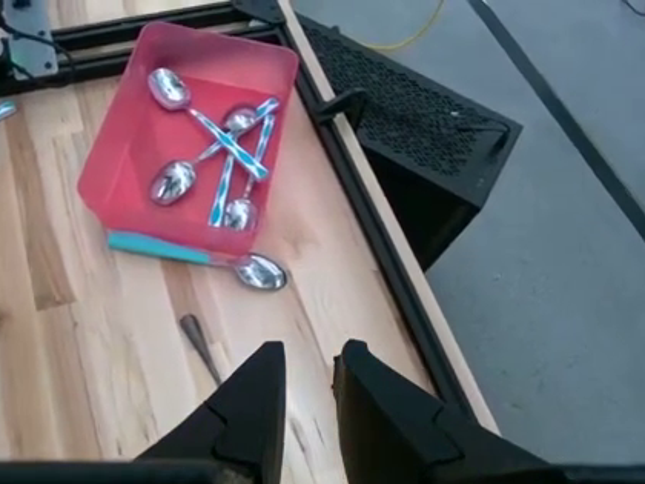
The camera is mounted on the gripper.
jaw tips to the teal-blue handle located at x=135, y=243 forward along the gripper's pointing direction ... 409 mm.
side shift to align with the teal-blue handle located at x=135, y=243 ... Left 145 mm.
